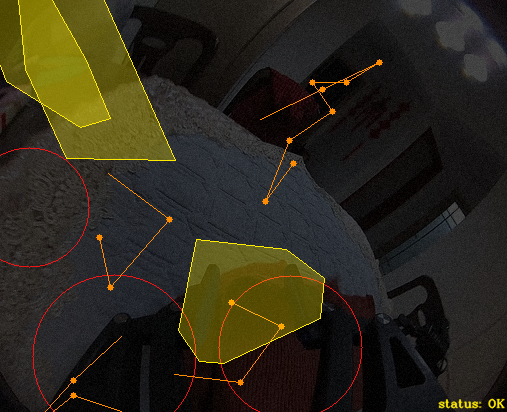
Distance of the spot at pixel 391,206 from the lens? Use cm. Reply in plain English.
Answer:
That's 245.4 centimeters.
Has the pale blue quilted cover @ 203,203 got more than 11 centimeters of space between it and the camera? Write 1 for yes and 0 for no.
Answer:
1
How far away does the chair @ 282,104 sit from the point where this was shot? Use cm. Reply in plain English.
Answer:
Approximately 75.2 centimeters.
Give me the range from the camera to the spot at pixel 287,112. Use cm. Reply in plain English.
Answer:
Roughly 75.0 centimeters from the viewpoint.
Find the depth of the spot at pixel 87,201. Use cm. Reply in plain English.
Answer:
11.9 centimeters.
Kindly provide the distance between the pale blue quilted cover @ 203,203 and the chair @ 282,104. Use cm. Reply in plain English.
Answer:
Straight line: 75.5 centimeters.
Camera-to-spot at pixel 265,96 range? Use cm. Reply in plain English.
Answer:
About 77.6 centimeters from the camera.
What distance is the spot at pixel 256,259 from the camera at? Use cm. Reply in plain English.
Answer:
I'd say 21.0 centimeters.
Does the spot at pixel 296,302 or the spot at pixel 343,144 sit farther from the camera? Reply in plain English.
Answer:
The spot at pixel 343,144.
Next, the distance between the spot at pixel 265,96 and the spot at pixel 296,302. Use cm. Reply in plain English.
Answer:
Approximately 91.5 centimeters.
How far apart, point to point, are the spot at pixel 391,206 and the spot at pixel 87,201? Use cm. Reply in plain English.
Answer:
~330.5 centimeters
